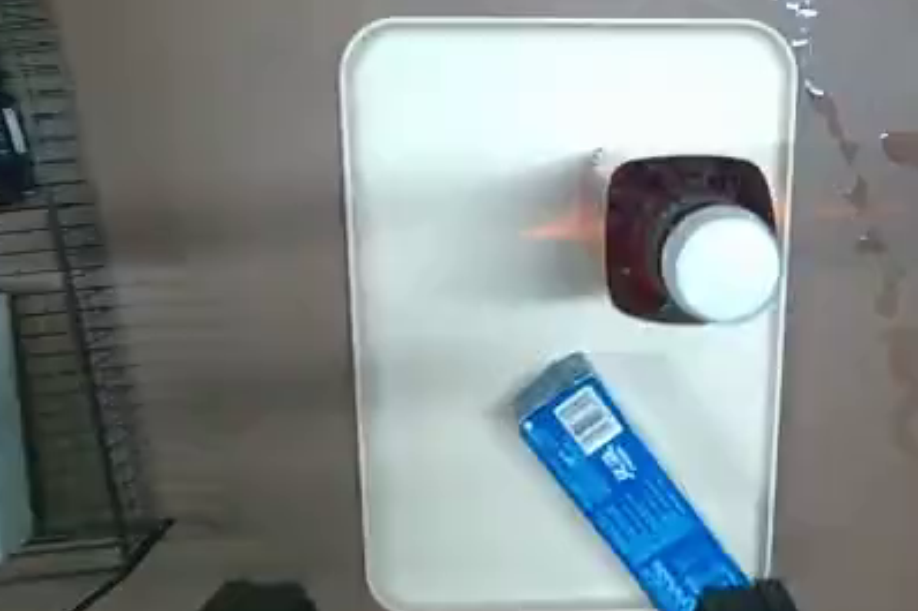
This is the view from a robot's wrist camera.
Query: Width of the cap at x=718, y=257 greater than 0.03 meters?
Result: yes
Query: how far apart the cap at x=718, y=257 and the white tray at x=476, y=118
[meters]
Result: About 0.266 meters, straight-line.
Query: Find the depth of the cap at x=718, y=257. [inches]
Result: Close to 11.9 inches.
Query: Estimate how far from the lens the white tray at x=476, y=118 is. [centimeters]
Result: The depth is 52.6 centimeters.
